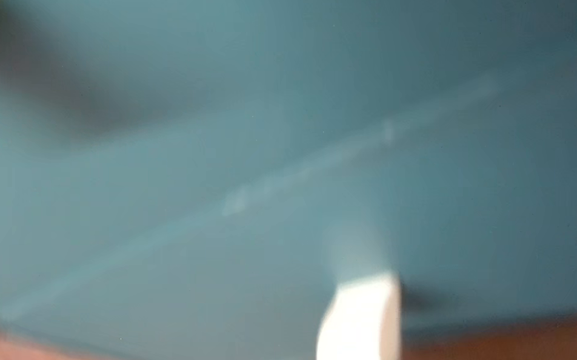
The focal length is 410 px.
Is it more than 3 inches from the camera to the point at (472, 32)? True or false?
False
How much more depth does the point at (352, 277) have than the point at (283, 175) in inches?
1.2
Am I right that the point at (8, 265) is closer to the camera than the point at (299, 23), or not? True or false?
False
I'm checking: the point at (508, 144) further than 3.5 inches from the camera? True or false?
False
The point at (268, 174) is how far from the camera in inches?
1.9
